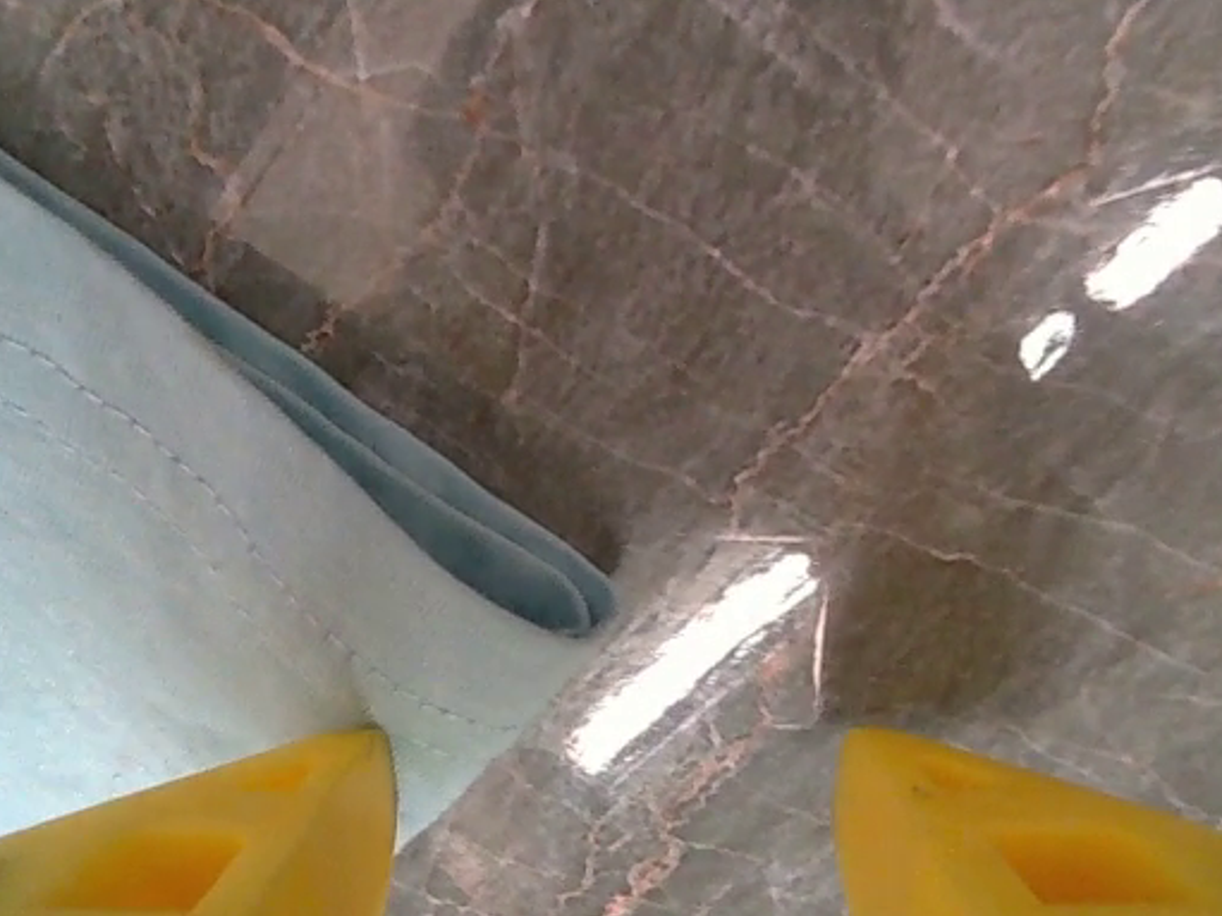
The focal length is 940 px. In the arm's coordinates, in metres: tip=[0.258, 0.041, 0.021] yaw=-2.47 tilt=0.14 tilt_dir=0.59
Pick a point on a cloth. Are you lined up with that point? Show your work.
Cloth: at (139, 558)
Spot straight below the gripper: (624, 712)
Gap right in the image ≈ -0.046 m
Gap up in the image ≈ 0.020 m
Image right, in the arm's axes = (cos(yaw), sin(yaw)) = (cos(-2.47), sin(-2.47)) = (-0.783, -0.622)
Image up, in the arm's axes = (-sin(yaw), cos(yaw)) = (0.622, -0.783)
Move = gap right · image right + gap up · image up = -0.046 · (-0.783, -0.622) + 0.020 · (0.622, -0.783) = (0.048, 0.013) m
Goal = tip + move = (0.258, 0.041) + (0.048, 0.013) = (0.306, 0.054) m
Distance to move = √(0.048² + 0.013²) = 0.050 m
Lined up (within 0.02 m)? 0.050 ≥ 0.02, so no
